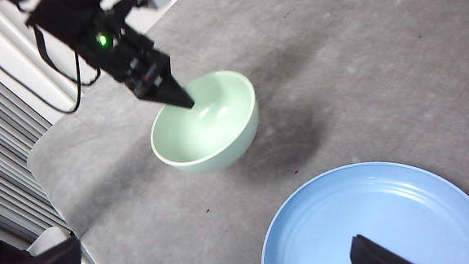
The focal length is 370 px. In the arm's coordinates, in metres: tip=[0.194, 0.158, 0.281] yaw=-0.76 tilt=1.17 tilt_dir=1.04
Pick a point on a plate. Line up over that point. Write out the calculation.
Plate: at (323, 250)
Going straight down, the gripper lands: below the picture
Offset right in the picture ≈ -0.008 m
Offset up in the picture ≈ 0.120 m
Picture right, in the arm's axes = (cos(yaw), sin(yaw)) = (cos(-0.76), sin(-0.76)) = (0.725, -0.689)
Picture up, in the arm's axes = (-sin(yaw), cos(yaw)) = (0.689, 0.725)
Move = offset right × picture right + offset up × picture up = -0.008 × (0.725, -0.689) + 0.120 × (0.689, 0.725) = (0.077, 0.093) m
Target = tip + move = (0.194, 0.158) + (0.077, 0.093) = (0.271, 0.251) m
Distance to move = √(0.077² + 0.093²) = 0.121 m
Lined up before moving (within 0.02 m)? 0.121 ≥ 0.02, so no
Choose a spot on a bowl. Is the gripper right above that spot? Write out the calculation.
Bowl: at (205, 124)
Going straight down, the gripper lands: below the picture
Offset right in the picture ≈ -0.109 m
Offset up in the picture ≈ 0.290 m
Picture right, in the arm's axes = (cos(yaw), sin(yaw)) = (cos(-0.76), sin(-0.76)) = (0.725, -0.689)
Picture up, in the arm's axes = (-sin(yaw), cos(yaw)) = (0.689, 0.725)
Move = offset right × picture right + offset up × picture up = -0.109 × (0.725, -0.689) + 0.290 × (0.689, 0.725) = (0.121, 0.285) m
Target = tip + move = (0.194, 0.158) + (0.121, 0.285) = (0.315, 0.443) m
Distance to move = √(0.121² + 0.285²) = 0.310 m
Lined up (within 0.02 m)? 0.310 ≥ 0.02, so no
